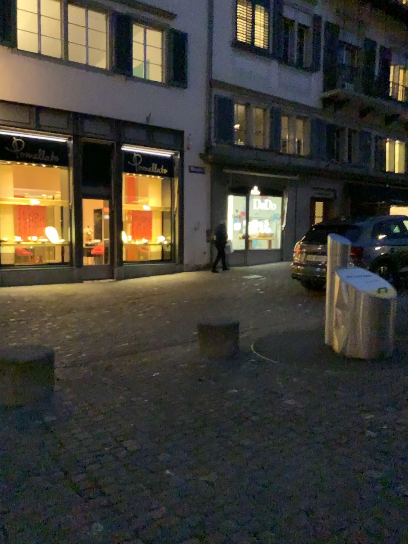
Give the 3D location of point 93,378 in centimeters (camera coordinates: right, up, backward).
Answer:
(-107, -109, -441)

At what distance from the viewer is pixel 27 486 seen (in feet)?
8.28

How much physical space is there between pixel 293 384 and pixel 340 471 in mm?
1511

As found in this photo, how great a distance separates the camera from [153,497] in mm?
2373

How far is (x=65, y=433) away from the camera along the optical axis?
10.5 feet

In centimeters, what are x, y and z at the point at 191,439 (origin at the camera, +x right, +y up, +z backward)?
(-8, -116, -303)

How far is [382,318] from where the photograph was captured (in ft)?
15.8

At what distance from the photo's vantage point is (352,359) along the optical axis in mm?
4730

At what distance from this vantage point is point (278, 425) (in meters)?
3.22

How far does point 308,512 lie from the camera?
7.23 ft

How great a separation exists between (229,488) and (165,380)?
6.44 ft

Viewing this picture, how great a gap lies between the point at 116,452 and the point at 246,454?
0.82 m

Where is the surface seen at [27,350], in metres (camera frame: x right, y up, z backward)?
(-1.60, -0.77, -4.13)

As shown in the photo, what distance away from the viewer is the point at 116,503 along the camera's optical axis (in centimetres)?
233

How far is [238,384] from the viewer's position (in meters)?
4.14
